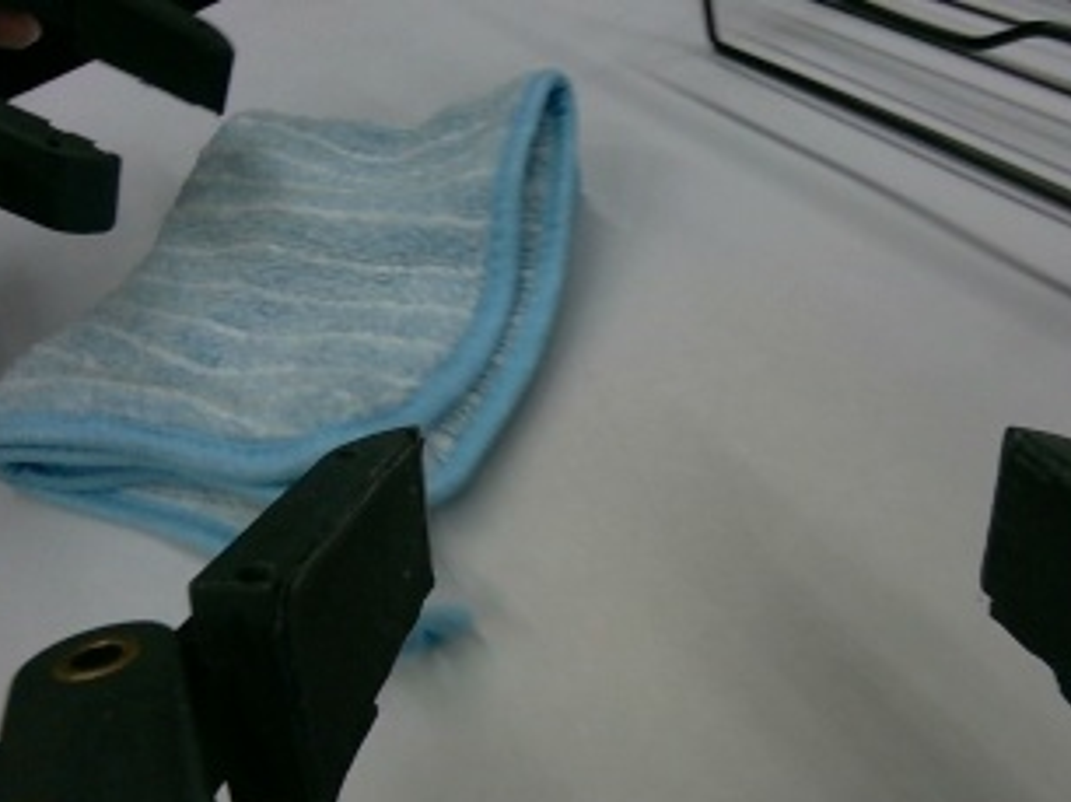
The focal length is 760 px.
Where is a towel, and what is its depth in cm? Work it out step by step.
Location: (334, 306)
Edge pixels: (14, 363), (562, 285)
Size in pixels = √((562 − 14)² + (363 − 285)²) = 554 px
Actual size ≈ 15.1 cm
Distance = focal length × actual size / size in pixels = 760 × 15.1 / 554 = 20.7 cm
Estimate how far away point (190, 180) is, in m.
0.247
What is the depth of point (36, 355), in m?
0.207
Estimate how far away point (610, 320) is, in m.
0.218
